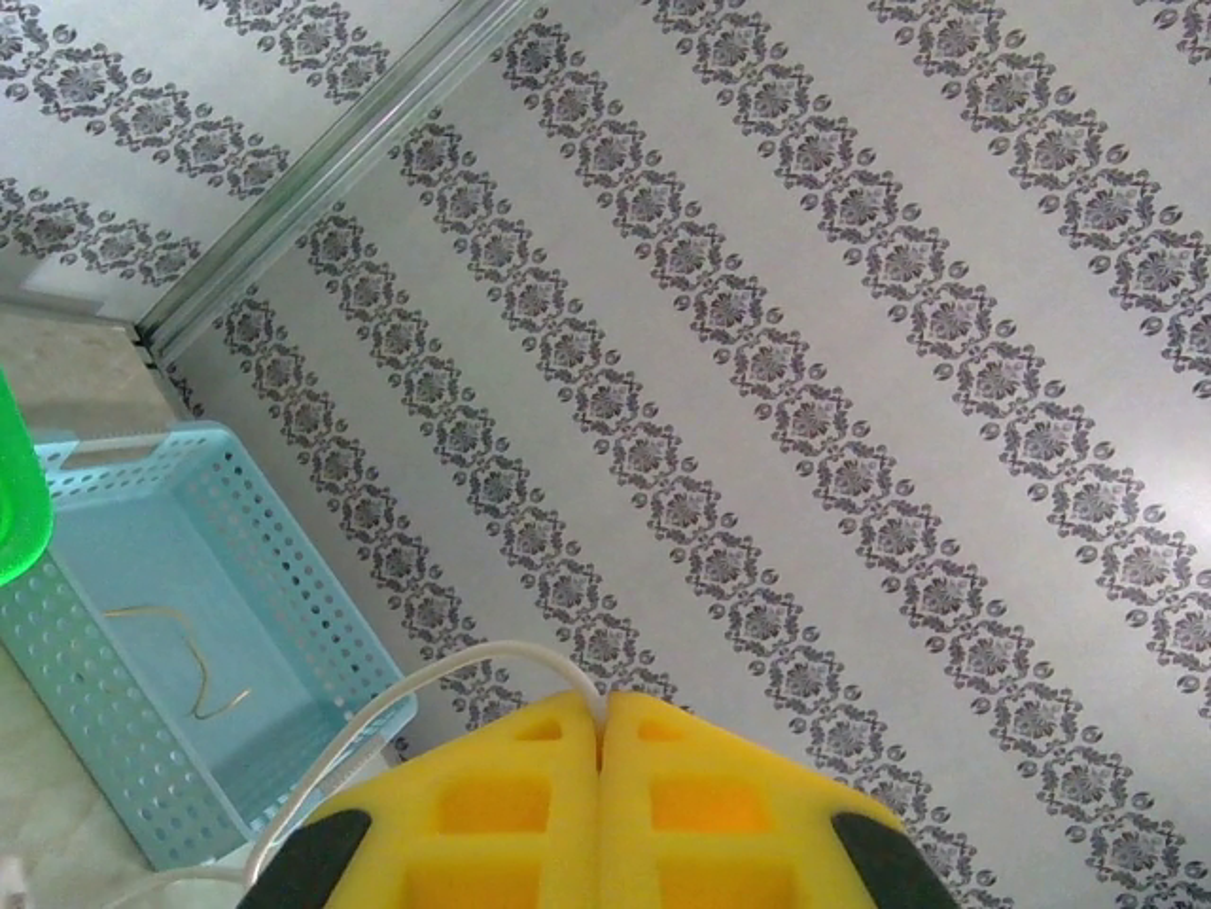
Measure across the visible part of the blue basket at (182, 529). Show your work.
Real span ≈ 21.5 cm
Edges: (48, 707), (304, 534)
Span in pixels = √((304 − 48)² + (707 − 534)²) = 309 px
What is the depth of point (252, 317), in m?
0.784
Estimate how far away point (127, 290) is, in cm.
73.7
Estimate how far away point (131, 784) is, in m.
0.439
